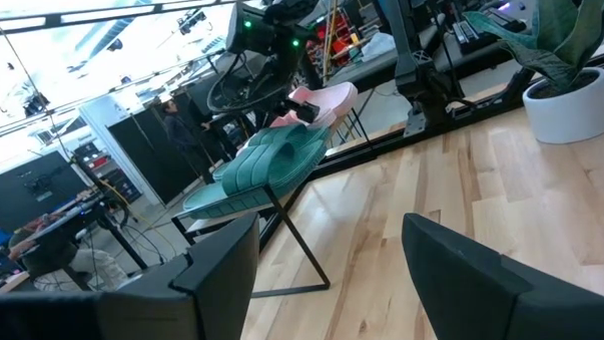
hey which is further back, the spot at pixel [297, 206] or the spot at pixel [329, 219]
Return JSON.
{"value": "spot at pixel [297, 206]"}
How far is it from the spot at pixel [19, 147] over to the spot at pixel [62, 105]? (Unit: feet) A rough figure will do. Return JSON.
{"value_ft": 2}
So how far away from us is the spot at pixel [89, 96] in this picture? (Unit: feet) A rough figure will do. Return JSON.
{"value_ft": 14}
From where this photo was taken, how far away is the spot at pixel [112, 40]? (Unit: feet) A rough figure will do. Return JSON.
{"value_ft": 14}
